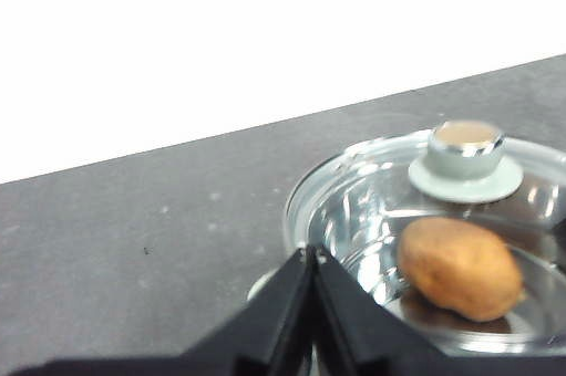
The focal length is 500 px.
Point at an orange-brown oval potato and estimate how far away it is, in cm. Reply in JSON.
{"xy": [454, 260], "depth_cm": 35.1}
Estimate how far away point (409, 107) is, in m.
0.803
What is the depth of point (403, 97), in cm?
84.2
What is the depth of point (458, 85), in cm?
85.6
